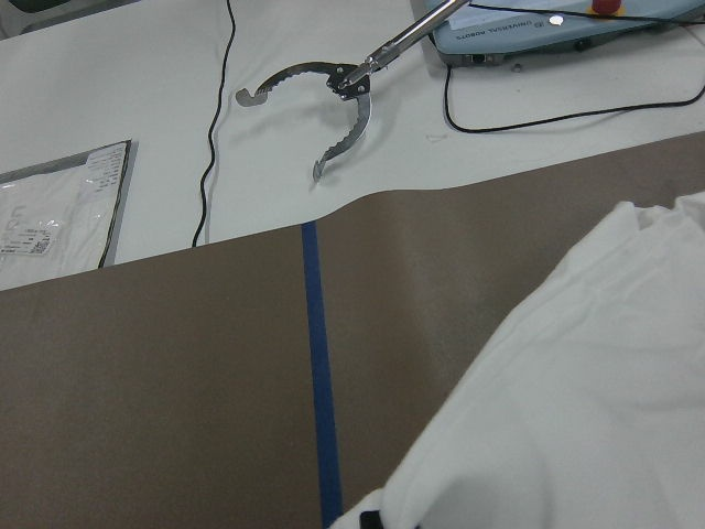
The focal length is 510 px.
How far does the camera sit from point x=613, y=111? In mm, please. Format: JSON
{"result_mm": 494}
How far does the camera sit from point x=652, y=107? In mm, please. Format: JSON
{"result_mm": 488}
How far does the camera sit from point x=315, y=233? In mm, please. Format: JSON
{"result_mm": 332}
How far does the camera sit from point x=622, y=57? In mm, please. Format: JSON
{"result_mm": 536}
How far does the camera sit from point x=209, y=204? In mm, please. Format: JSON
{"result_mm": 528}
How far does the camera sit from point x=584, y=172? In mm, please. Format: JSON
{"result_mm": 318}
